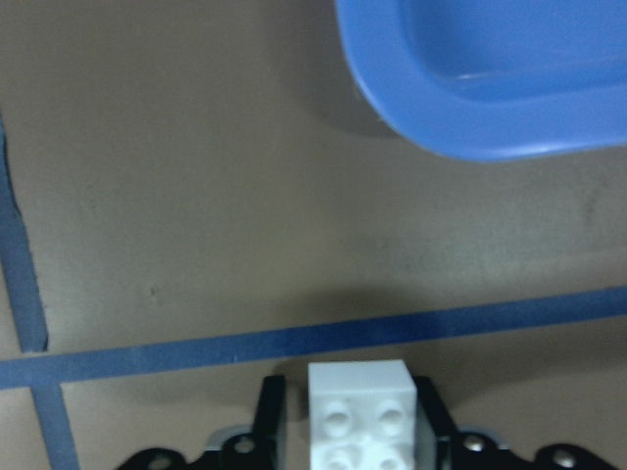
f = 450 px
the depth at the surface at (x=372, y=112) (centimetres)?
14.1
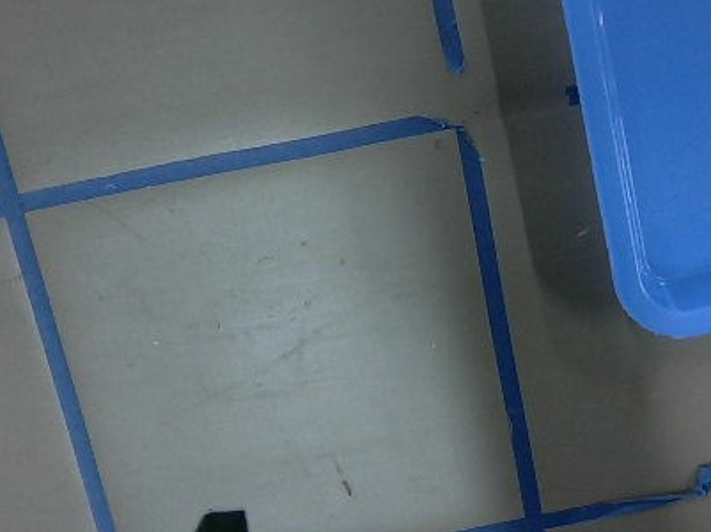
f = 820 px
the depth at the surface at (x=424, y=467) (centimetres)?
47.2
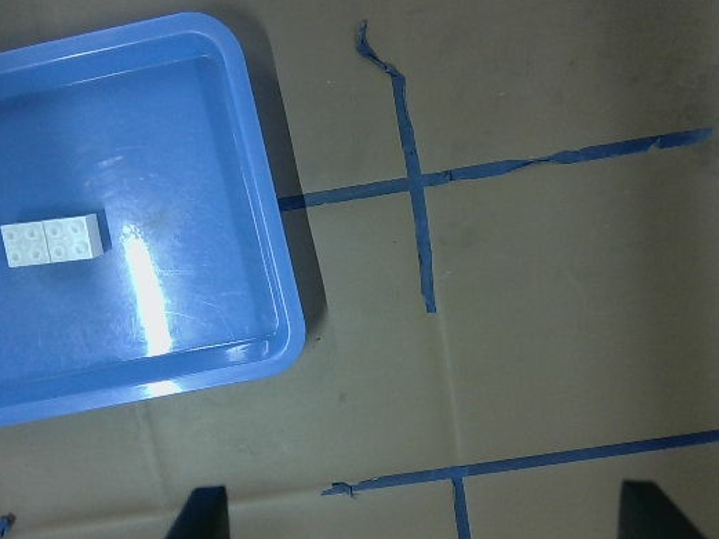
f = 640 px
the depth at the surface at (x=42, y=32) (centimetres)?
46.9
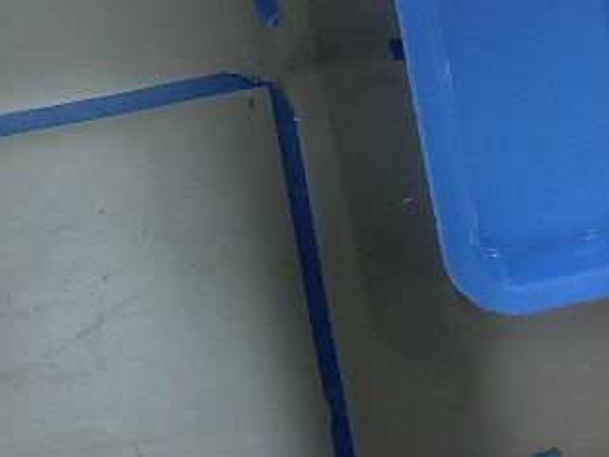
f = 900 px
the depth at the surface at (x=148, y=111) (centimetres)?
42.7
